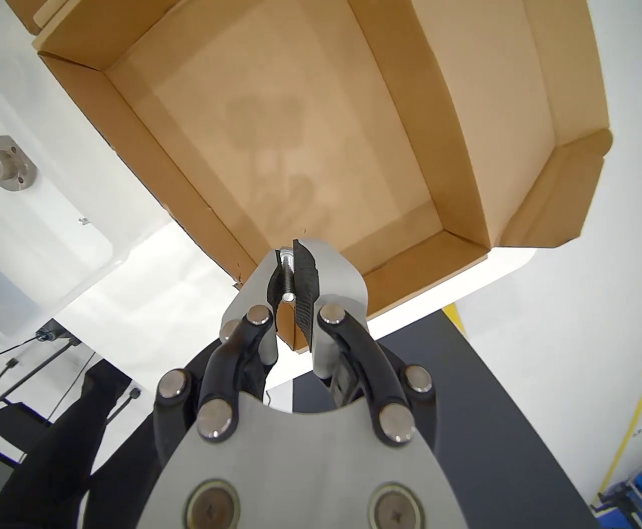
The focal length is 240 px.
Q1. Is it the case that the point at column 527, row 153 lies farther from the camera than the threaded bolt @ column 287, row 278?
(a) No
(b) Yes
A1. b

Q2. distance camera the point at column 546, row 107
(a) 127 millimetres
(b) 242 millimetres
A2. b

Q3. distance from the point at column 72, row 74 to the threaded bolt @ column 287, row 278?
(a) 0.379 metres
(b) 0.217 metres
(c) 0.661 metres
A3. b

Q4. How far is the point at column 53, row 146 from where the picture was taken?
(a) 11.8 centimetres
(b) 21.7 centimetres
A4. b

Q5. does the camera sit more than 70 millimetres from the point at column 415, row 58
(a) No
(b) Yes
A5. b

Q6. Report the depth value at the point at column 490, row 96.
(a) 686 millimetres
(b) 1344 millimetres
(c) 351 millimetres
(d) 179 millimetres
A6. d

